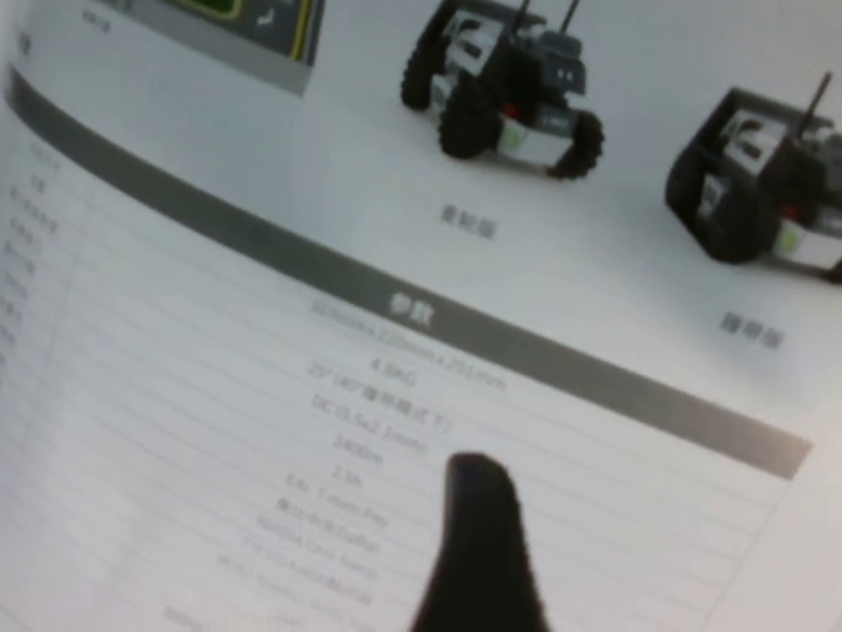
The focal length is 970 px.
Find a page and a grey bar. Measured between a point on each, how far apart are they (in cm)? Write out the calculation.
Page: pixel (240, 314), depth ≈ 16.9 cm
Grey bar: pixel (555, 365), depth ≈ 15.3 cm
Offset across the image ≈ 5.1 cm
Depth offset = 16.9 - 15.3 = 1.6 cm
Straight-line distance = sqrt(offset across the image^2 + depth offset^2) = sqrt(5.1^2 + 1.6^2) = 5.3 cm
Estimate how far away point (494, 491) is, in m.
0.103
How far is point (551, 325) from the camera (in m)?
0.152
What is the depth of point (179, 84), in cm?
16.8
